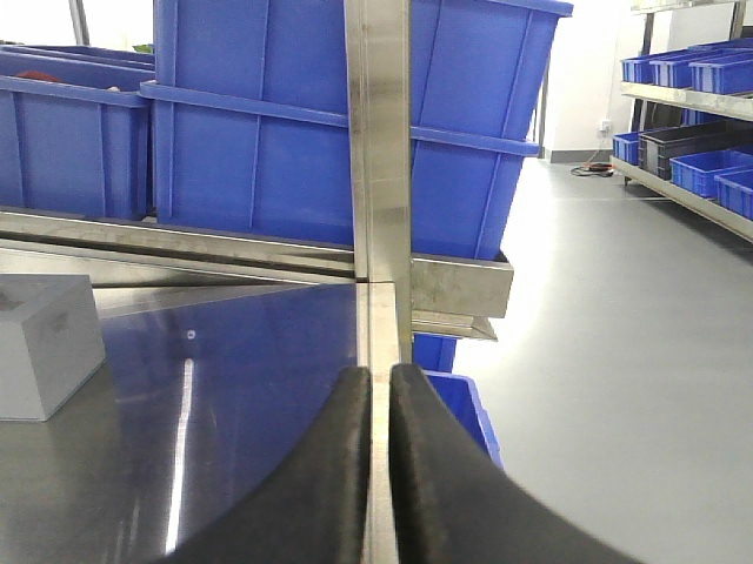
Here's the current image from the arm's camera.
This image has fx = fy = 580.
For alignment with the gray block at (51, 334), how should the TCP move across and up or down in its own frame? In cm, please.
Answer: 23.6 cm left; 13.6 cm down.
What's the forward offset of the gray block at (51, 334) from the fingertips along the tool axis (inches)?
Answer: 11.3 in.
